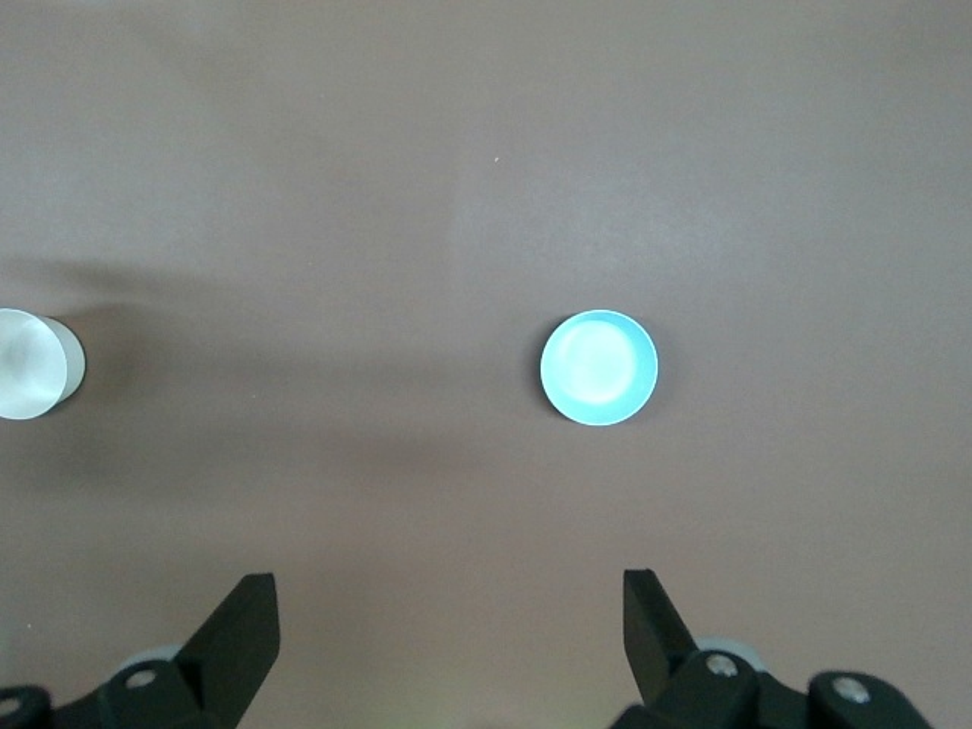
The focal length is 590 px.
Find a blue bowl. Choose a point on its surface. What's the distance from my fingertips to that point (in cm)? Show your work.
Where the fingertips would meet: at (451, 580), depth ~ 16.4 cm
Blue bowl: at (602, 368), depth ~ 62.6 cm
Forward = object depth - fingertip depth = 62.6 - 16.4 = 46.2 cm
Right of the fingertips ~ 13.0 cm
Down from the fingertips ~ -5.8 cm
Distance = sqrt(forward**2 + right**2 + down**2) = sqrt(46.2**2 + 13.0**2 + (-5.8)**2) = 48.3 cm
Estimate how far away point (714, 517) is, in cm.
65.6
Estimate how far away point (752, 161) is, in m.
0.60
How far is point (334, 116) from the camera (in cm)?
61.3
